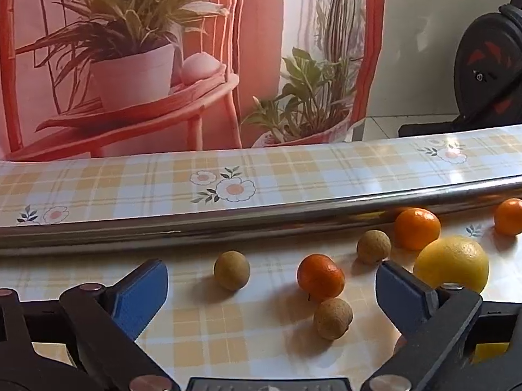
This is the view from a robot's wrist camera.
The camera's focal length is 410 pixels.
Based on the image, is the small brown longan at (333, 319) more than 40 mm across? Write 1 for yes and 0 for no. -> 0
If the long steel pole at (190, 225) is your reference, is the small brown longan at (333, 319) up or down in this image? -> down
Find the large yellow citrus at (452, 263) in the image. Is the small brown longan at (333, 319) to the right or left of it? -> left
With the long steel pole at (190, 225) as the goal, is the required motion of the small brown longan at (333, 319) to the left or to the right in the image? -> left
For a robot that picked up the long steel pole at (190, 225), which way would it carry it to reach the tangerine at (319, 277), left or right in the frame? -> right
